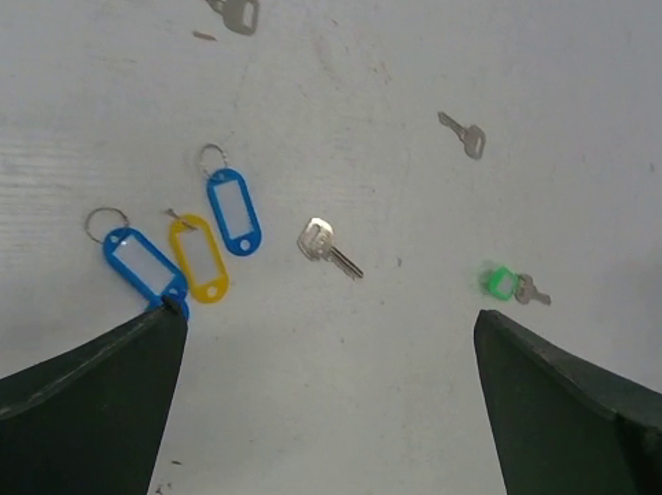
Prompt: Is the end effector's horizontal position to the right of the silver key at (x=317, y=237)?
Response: Yes

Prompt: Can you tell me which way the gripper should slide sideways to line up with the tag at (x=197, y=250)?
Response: Left

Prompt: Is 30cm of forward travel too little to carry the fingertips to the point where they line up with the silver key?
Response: No

